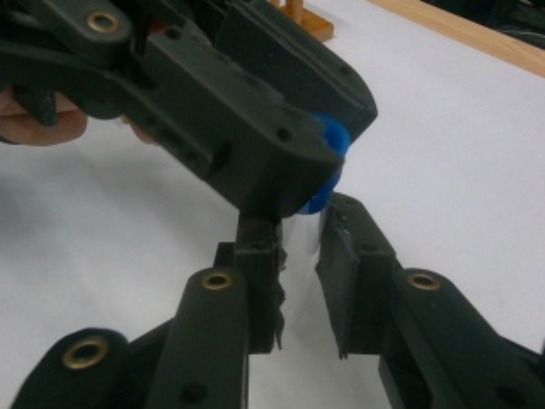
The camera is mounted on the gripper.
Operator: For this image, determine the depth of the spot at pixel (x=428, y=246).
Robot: 0.239 meters.
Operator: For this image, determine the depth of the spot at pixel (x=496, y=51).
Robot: 0.425 meters.
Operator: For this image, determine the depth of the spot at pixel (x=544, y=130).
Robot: 0.312 meters.
